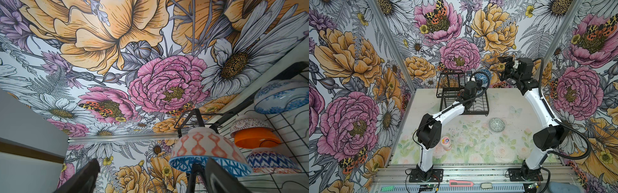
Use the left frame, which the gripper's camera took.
the dark blue bowl at (271, 162) offset left or right:
321 mm to the right
camera range to the dark blue bowl at (271, 162):
287 mm
